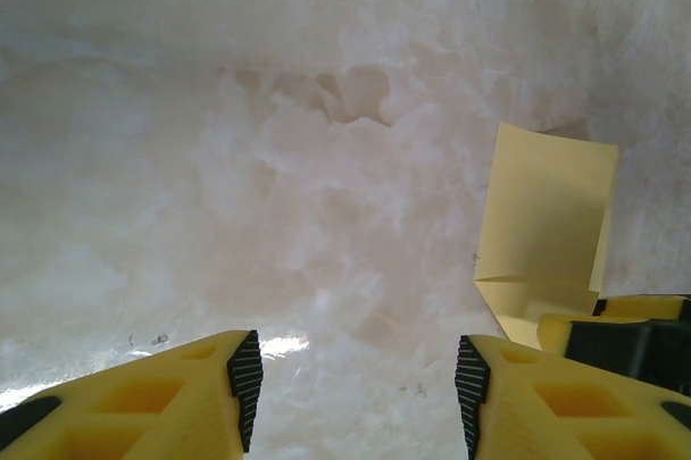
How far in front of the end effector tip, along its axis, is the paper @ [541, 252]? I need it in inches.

The paper is 7.2 in ahead.

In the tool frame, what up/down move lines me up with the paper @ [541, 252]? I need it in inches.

Go 3.8 in down.

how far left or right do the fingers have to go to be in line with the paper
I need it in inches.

4.8 in to the right, approximately.

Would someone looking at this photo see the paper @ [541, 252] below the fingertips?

No.

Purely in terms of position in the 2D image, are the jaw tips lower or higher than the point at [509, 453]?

In the 2D image, the jaw tips appear higher than the point at [509, 453].

